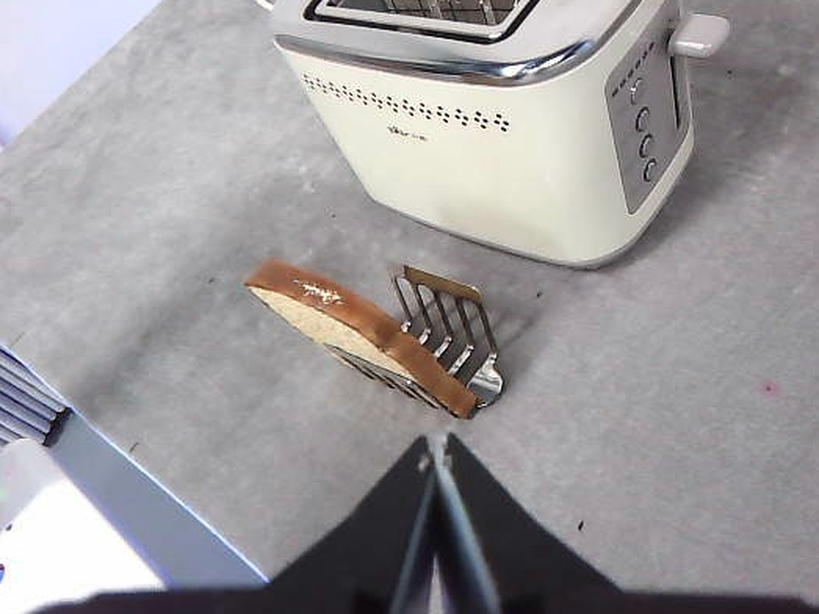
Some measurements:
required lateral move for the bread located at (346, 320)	left
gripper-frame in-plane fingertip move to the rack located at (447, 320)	0.3 inches right, 4.3 inches down
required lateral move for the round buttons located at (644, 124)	right
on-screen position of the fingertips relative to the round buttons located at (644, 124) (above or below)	below
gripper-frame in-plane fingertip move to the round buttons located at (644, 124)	4.7 inches right, 1.1 inches up
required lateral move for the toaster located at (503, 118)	right
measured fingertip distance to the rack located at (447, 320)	14.6 inches
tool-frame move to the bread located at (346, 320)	1.8 inches left, 2.2 inches down, 8.8 inches forward
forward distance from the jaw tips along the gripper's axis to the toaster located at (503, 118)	11.2 inches
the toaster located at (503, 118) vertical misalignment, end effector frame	1.4 inches up
